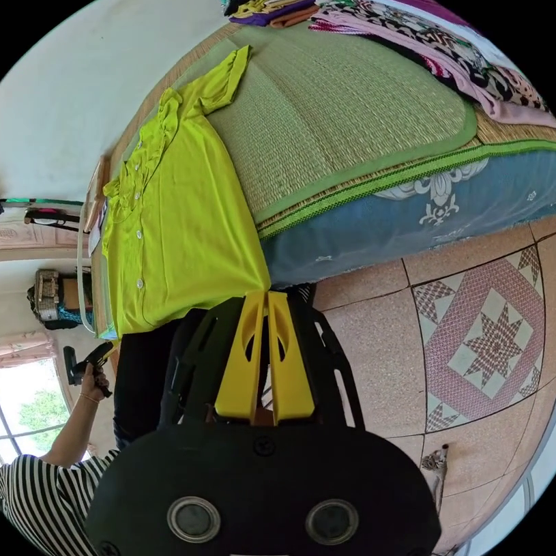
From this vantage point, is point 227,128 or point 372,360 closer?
point 227,128

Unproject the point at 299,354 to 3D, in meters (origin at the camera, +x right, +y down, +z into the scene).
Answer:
(0.009, 0.032, 0.076)

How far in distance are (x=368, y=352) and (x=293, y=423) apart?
0.776 metres

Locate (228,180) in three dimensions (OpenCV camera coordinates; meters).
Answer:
(-0.068, -0.138, 0.245)

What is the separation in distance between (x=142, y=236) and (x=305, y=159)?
1.403 ft

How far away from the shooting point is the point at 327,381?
65 millimetres

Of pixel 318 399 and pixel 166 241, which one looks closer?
pixel 318 399

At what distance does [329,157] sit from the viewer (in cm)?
17.9

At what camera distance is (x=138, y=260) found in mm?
406

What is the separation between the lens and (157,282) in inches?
13.42

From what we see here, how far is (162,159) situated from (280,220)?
41.1 centimetres

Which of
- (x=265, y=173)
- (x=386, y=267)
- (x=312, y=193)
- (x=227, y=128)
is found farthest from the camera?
(x=386, y=267)

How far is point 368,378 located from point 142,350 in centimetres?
83.0

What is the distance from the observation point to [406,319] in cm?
61.9

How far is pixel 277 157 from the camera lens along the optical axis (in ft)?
0.701

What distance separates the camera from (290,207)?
0.203 m

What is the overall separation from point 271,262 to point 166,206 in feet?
0.912

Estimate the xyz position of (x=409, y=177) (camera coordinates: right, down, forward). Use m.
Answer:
(0.126, -0.098, 0.146)

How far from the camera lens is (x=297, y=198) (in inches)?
7.73

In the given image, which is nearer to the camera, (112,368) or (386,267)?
(386,267)

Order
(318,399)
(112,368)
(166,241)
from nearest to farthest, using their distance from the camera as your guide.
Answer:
(318,399) < (166,241) < (112,368)

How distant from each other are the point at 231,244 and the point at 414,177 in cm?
21.9

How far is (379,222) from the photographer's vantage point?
0.627ft
